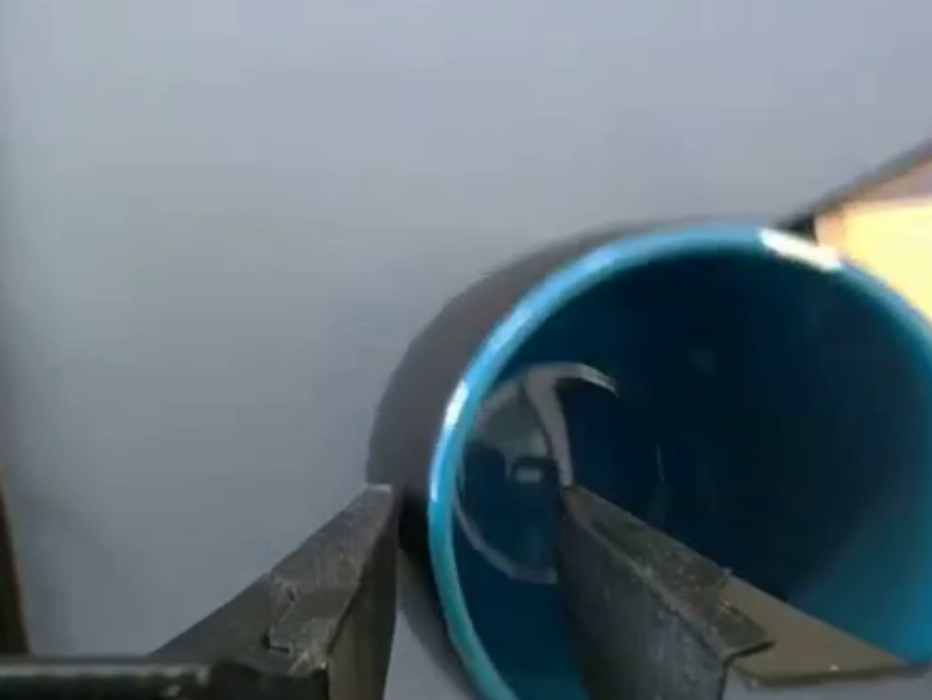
Hey, is the hand aimed at the blue mug located at (x=752, y=430) to within about 1.6 inches?
No.
3 inches forward along the gripper axis — would that still leave it short of the blue mug located at (x=752, y=430)?
No.
